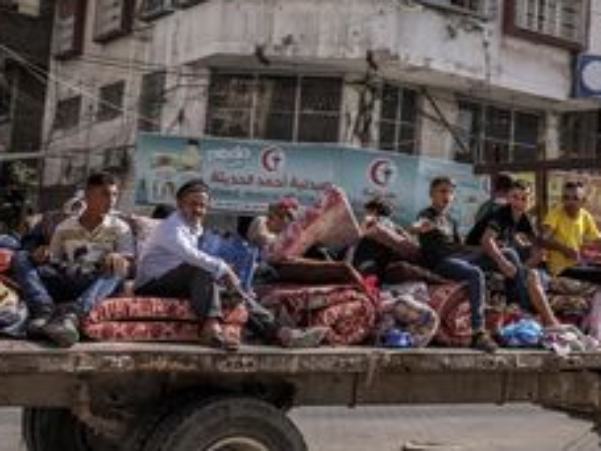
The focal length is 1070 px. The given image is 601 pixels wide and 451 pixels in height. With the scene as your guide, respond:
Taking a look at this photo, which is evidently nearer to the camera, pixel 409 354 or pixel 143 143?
pixel 409 354

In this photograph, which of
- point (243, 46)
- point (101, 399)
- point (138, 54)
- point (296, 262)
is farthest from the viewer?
point (138, 54)

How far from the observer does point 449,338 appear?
648cm

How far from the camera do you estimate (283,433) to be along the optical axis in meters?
5.70

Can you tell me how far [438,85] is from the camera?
2311cm

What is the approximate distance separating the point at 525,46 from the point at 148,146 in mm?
8605

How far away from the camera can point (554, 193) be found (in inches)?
360

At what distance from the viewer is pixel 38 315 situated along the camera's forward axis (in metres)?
5.58

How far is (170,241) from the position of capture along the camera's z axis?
5.82m

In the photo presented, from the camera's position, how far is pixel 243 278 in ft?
20.2

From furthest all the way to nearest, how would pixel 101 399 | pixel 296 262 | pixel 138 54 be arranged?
1. pixel 138 54
2. pixel 296 262
3. pixel 101 399

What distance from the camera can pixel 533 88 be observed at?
23698 millimetres

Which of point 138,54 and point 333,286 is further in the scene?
point 138,54

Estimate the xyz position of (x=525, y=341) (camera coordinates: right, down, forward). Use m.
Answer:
(1.42, 0.73, 6.74)

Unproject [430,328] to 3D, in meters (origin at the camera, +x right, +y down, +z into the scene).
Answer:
(0.77, 0.60, 6.33)

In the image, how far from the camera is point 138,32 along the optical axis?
25578 millimetres

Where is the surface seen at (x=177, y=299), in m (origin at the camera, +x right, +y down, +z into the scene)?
(-0.64, 0.38, 5.77)

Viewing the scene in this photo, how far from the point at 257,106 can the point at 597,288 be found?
51.9ft

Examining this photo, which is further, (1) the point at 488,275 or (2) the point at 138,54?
(2) the point at 138,54

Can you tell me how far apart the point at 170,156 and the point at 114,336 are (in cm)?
1715

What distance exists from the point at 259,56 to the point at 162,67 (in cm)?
318

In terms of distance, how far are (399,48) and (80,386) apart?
1693cm

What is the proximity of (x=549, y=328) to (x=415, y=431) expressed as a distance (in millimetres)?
4476
